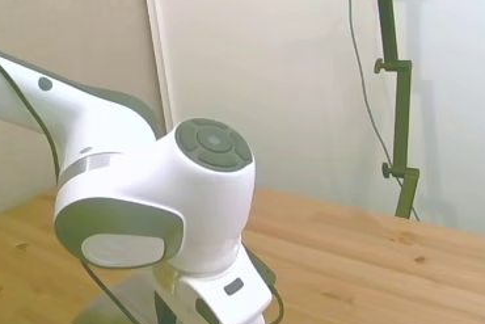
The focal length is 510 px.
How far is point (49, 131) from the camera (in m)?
0.513
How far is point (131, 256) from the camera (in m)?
0.436
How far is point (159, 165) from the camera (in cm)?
42.4
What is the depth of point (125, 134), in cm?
47.7
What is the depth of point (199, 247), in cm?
46.4
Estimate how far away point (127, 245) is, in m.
0.428
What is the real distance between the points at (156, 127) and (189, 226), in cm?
12.5
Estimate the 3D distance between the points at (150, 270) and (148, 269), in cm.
0.3
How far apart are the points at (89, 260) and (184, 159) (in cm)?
12.1
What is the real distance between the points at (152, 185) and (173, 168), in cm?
2.3
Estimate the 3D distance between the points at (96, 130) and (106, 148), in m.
0.029
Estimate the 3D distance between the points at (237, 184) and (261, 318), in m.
0.167
